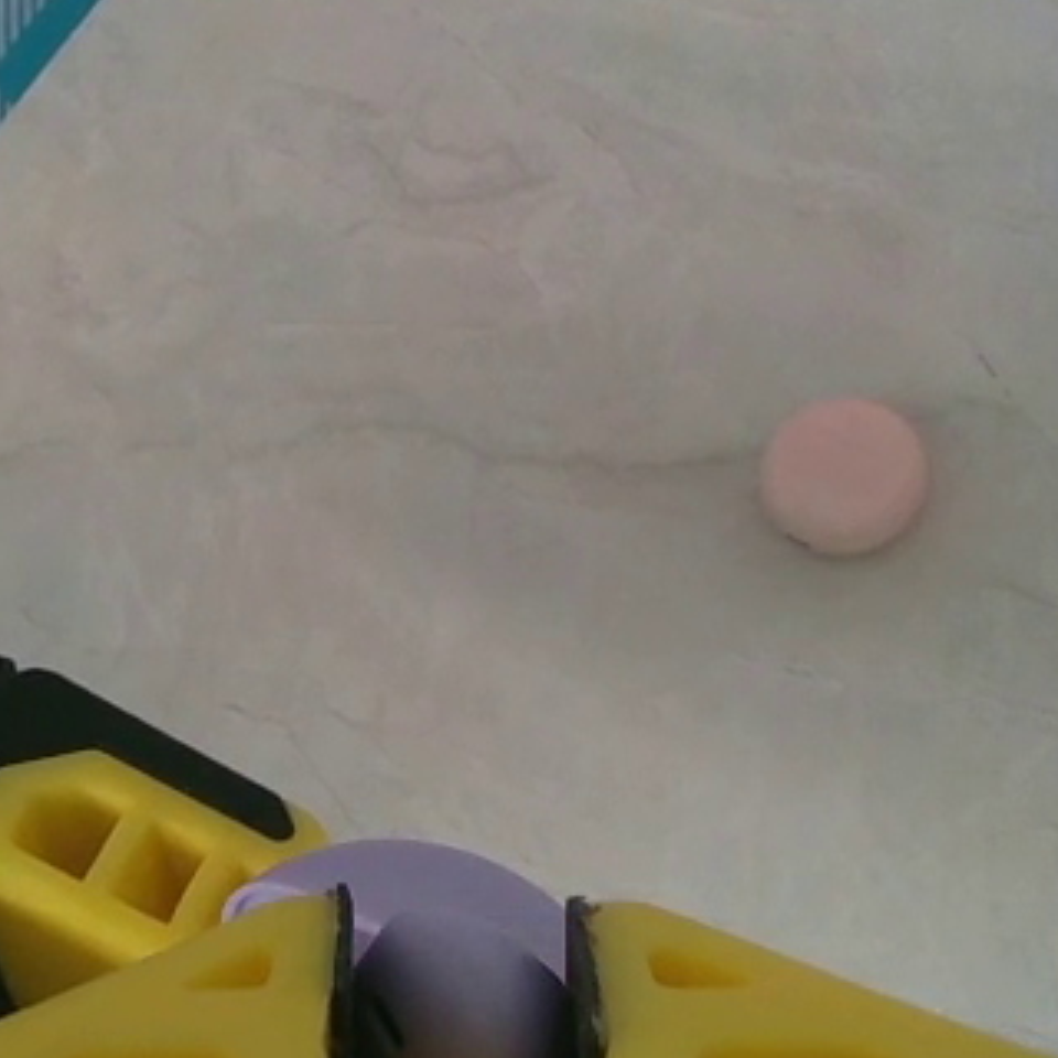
[request] Toward the earbud: does the salmon-pink disc go closer to the camera or farther from the camera?
[reply] closer
[request] In the camera image, is the earbud up or down from the salmon-pink disc?
[reply] down
[request] The salmon-pink disc: which way does the earbud have to move to get there, right or left?
[reply] right
[request] For grasp planning: is the width of the salmon-pink disc less than 3 cm?
[reply] No
